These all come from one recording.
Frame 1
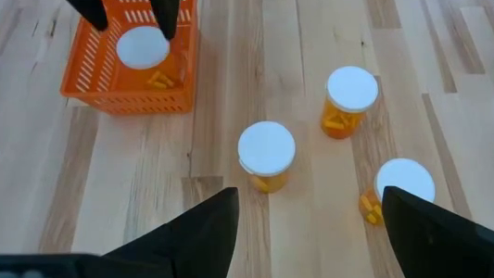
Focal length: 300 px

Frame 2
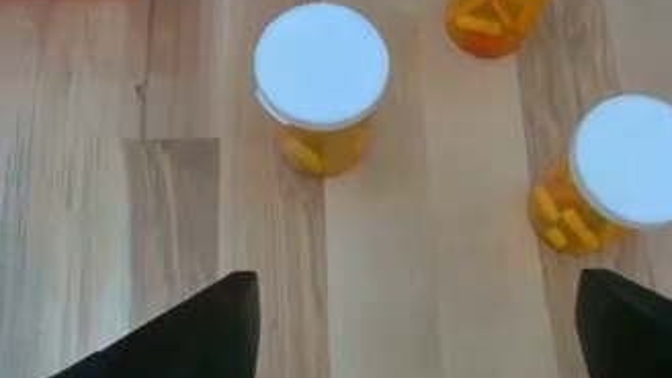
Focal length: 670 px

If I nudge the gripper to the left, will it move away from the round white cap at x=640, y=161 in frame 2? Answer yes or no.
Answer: yes
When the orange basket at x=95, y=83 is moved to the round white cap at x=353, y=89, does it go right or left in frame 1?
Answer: right
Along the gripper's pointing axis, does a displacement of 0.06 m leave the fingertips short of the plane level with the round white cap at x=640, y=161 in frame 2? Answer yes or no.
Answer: yes
